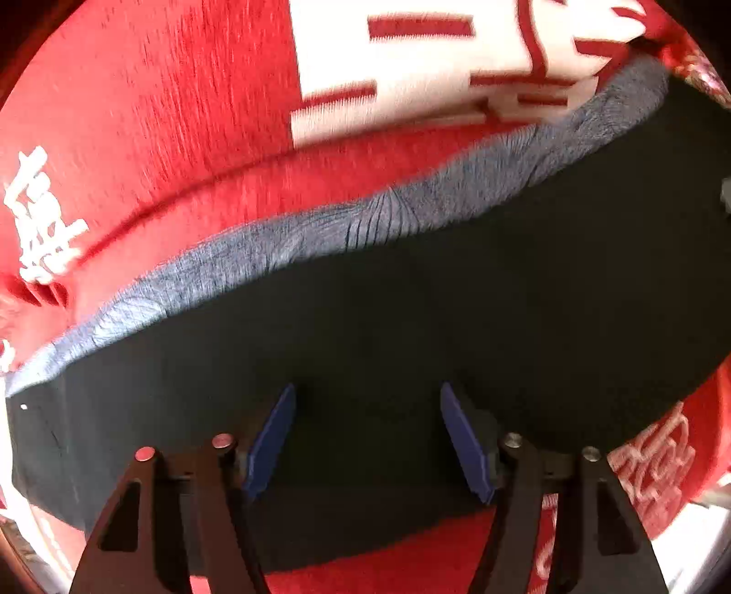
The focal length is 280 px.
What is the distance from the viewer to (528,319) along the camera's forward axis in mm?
124

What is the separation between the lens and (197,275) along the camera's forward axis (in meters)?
0.142

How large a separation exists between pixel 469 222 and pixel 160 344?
19.0 centimetres

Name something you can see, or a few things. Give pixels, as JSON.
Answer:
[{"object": "grey patterned band", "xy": [320, 233]}]

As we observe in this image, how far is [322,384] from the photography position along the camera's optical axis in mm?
122

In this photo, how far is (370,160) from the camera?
7.04 inches

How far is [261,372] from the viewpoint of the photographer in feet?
0.410

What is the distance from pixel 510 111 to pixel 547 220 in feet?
0.510

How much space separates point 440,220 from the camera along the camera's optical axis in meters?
0.139

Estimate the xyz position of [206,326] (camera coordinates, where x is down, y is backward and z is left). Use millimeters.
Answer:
(8, -135, 88)

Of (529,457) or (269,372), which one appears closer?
(529,457)

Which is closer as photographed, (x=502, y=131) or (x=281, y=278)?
(x=281, y=278)

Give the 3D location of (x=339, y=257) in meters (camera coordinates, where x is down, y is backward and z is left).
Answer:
(-0.027, -0.140, 0.015)

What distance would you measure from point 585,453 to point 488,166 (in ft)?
0.500

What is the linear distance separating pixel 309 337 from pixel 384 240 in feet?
0.199

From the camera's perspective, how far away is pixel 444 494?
0.334 ft

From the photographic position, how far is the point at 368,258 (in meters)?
0.138
